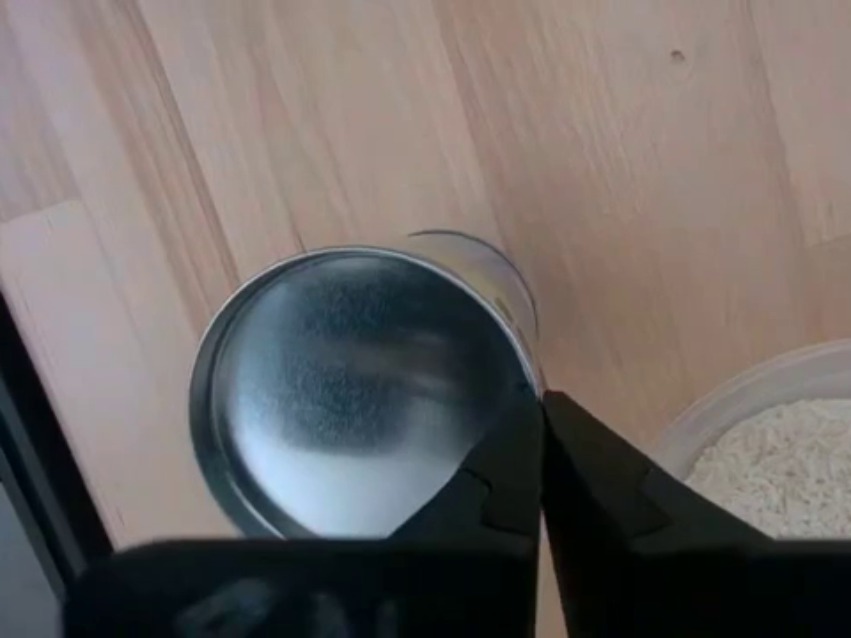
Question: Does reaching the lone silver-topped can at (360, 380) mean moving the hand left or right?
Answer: Left

